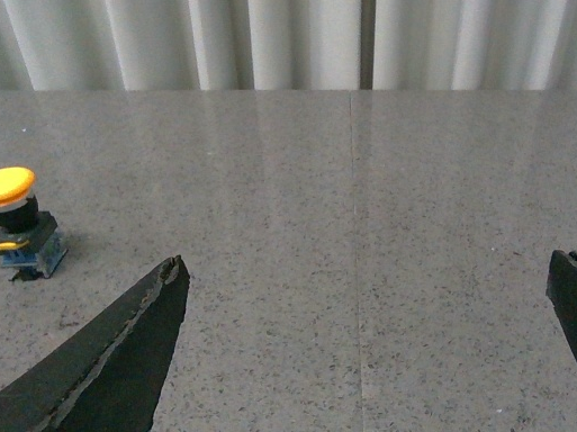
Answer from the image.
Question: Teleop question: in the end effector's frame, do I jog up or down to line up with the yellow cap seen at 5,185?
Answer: down

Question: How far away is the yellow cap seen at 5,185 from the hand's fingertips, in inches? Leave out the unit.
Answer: 11

